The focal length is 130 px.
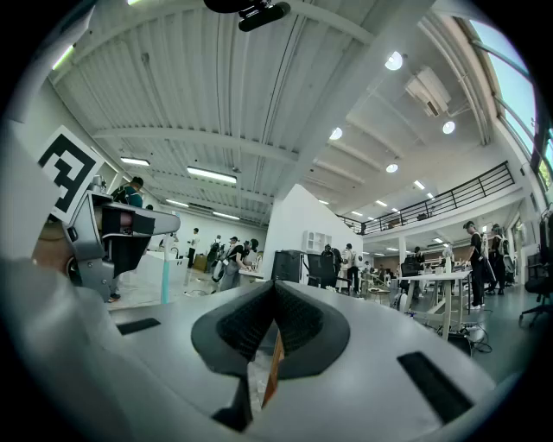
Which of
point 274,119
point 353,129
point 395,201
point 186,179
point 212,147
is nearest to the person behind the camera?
point 274,119

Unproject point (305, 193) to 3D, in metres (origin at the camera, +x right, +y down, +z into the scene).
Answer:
(1.000, -0.874, 4.514)

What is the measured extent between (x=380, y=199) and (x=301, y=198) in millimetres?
4605

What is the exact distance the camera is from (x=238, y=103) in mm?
1327

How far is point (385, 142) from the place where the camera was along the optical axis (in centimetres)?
392.6

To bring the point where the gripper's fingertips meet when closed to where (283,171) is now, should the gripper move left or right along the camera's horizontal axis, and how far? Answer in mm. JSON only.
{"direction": "right", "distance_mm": 143}

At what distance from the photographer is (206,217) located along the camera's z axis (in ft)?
15.71

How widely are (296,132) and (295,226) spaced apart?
8.814 ft

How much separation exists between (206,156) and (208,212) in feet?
9.43

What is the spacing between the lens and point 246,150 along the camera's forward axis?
6.485 ft

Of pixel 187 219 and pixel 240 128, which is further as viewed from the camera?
pixel 187 219

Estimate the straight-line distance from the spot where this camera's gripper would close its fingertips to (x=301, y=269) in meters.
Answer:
2.73

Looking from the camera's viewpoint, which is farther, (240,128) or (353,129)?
(353,129)

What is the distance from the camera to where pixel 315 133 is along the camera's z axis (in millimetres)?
1407

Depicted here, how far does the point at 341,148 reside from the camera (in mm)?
4911

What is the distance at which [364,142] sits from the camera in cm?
450.5

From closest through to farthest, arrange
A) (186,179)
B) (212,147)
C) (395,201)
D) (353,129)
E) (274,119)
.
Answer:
(274,119), (212,147), (186,179), (353,129), (395,201)

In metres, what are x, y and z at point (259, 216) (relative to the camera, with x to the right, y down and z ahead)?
(-0.672, -0.085, 4.966)

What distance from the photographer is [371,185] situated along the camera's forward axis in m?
5.89

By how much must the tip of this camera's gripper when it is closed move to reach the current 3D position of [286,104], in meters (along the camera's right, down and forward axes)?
(0.121, -1.457, 1.202)

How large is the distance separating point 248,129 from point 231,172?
4.358 feet

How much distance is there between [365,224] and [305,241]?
4734mm

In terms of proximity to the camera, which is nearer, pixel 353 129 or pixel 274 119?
pixel 274 119

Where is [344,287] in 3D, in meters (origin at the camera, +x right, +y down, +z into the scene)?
(2.263, 2.318, 3.823)

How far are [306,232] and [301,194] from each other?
4.361 ft

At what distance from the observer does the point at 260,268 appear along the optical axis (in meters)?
2.56

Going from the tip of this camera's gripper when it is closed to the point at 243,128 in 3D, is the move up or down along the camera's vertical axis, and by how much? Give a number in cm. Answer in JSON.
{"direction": "up", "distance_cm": 142.7}
